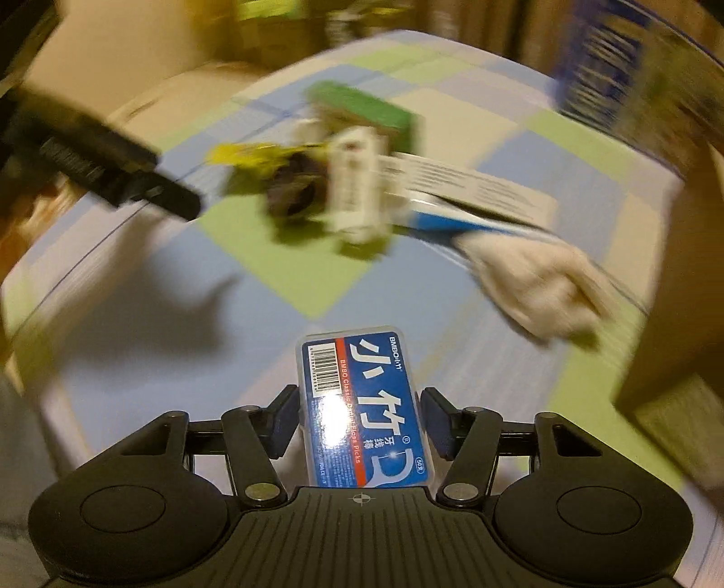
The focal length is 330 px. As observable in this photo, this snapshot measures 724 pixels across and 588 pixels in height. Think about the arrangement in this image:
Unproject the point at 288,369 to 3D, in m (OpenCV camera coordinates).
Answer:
(-0.042, 0.032, 0.190)

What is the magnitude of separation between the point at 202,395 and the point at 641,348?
29.2cm

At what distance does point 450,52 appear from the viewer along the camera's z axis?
48.5 centimetres

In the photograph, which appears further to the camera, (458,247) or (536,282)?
(458,247)

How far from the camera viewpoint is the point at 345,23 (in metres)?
0.836

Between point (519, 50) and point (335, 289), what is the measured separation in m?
1.546

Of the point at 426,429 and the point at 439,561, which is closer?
the point at 439,561

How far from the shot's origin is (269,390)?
18.3cm

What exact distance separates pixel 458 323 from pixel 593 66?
42.1 centimetres

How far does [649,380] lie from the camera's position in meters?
0.141

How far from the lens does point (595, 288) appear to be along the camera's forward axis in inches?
6.67

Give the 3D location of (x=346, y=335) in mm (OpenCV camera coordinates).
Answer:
(-7, 10, 151)

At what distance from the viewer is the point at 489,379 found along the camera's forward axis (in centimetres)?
18.9

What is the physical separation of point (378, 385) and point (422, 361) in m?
0.064

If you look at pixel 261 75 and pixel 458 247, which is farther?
pixel 261 75

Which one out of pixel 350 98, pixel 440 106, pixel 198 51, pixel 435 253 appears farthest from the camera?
pixel 198 51

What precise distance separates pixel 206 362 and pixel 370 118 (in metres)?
0.223

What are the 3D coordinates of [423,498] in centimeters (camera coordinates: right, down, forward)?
(1.2, 3.5, 5.6)

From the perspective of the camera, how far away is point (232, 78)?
1.045 meters

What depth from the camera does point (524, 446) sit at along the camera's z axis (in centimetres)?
8.2

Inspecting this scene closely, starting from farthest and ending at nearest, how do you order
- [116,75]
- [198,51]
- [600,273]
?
[198,51] → [116,75] → [600,273]

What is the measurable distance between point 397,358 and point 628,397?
158mm

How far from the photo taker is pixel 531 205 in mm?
222
